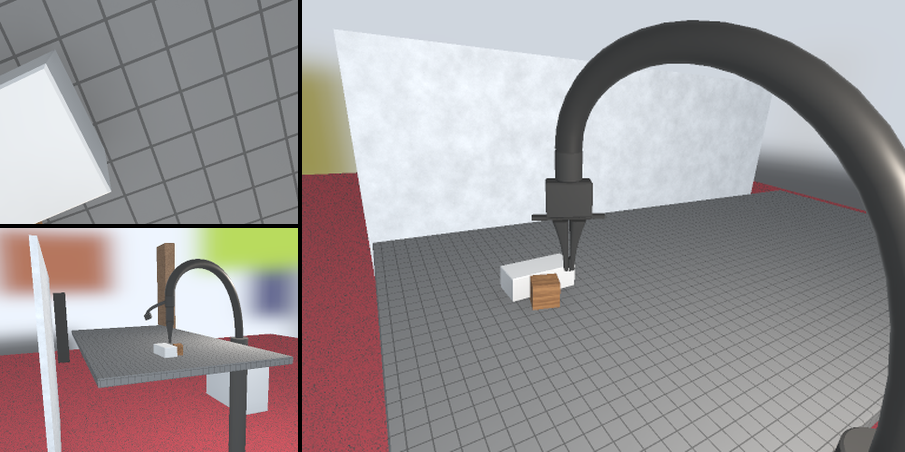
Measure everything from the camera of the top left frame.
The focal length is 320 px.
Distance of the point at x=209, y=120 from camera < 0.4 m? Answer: Yes
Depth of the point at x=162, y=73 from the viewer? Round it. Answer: 0.15 m
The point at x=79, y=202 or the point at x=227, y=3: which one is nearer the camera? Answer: The point at x=79, y=202
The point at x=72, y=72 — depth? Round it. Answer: 0.14 m
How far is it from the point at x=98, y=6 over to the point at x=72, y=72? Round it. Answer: 0.03 m
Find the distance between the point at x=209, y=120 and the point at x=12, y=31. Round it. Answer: 0.10 m
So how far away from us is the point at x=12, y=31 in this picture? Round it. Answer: 0.13 m
